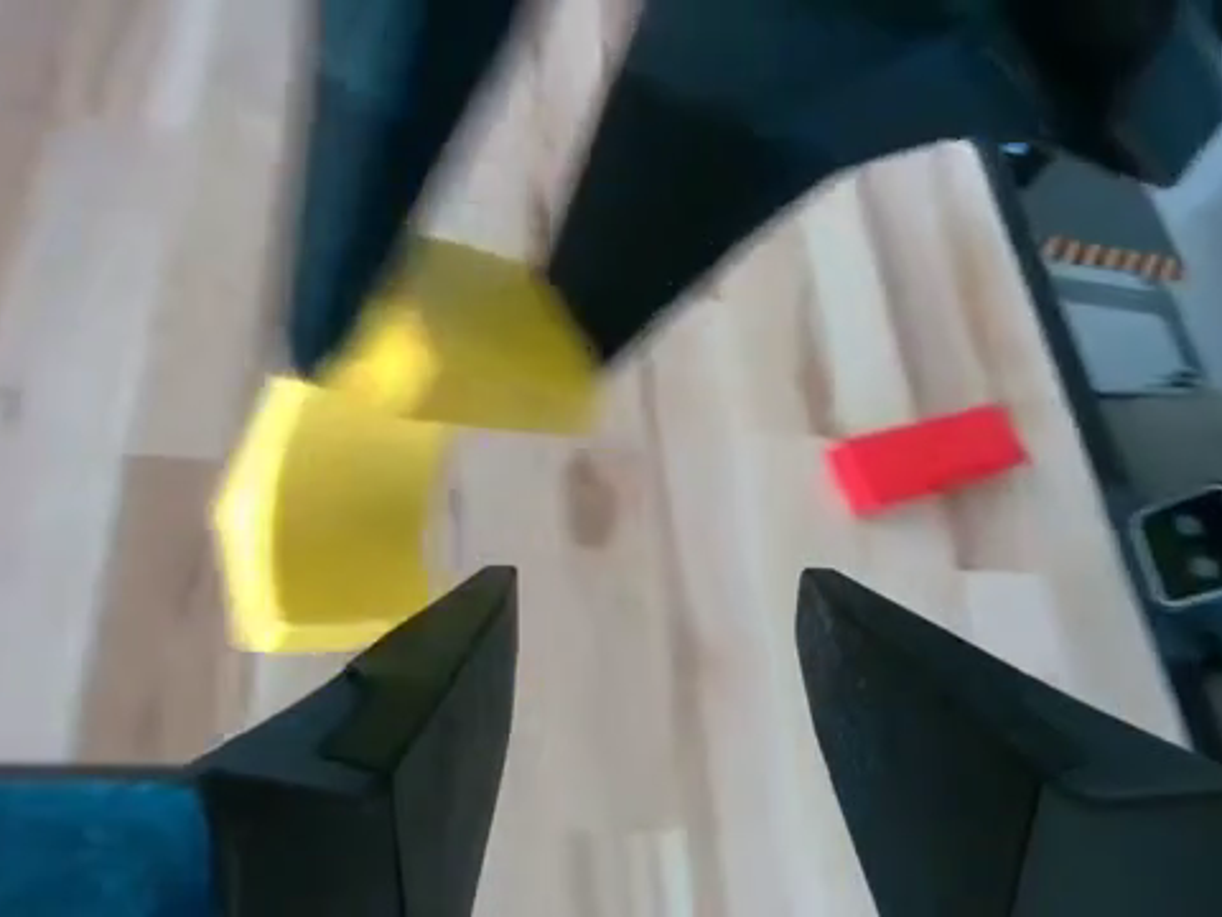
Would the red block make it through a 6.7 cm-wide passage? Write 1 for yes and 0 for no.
1
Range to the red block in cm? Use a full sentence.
The red block lies at roughly 34.0 cm from the camera.
